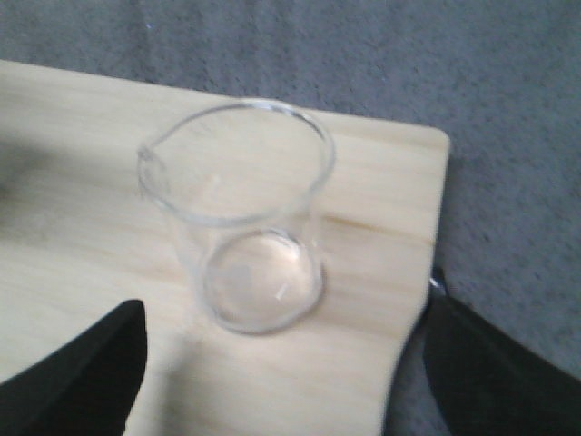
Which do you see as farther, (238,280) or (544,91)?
(544,91)

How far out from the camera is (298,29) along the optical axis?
333 mm

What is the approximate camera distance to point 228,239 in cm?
16.9

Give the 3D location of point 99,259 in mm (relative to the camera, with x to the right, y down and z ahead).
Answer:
(-71, 19, 164)

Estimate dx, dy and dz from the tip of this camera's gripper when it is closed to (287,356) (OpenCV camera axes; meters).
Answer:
(-0.003, 0.013, 0.019)

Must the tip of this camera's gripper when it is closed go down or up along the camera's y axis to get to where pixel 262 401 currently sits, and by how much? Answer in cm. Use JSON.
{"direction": "down", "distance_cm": 2.3}

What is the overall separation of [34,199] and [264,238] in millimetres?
100

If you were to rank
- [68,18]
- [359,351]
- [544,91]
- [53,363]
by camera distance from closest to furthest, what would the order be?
[53,363], [359,351], [544,91], [68,18]

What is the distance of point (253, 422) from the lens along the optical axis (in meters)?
0.124

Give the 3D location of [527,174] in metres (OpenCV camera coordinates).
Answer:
(0.113, -0.016, 0.216)

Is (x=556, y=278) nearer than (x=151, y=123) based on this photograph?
Yes

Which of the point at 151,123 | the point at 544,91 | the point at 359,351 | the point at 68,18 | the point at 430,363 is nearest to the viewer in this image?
the point at 430,363

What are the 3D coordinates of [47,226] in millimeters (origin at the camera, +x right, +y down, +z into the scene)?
(-97, 7, 176)

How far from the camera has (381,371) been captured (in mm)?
133

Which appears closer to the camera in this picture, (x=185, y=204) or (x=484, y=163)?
(x=185, y=204)

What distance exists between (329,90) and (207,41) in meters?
0.108

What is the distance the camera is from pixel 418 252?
16.2 centimetres

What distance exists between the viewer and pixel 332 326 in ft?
0.468

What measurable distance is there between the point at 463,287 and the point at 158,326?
11.4cm

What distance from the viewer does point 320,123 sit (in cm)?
21.8

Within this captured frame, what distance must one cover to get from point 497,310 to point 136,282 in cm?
13.1

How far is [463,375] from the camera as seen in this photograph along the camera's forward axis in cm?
9.9

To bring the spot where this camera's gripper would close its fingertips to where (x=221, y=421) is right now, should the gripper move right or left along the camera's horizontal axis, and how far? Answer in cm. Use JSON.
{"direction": "left", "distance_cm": 2.1}

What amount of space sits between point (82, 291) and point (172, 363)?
45mm

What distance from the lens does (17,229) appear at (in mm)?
176

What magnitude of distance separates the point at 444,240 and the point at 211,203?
0.099 m

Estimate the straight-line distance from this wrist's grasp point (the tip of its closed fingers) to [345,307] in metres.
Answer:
0.034
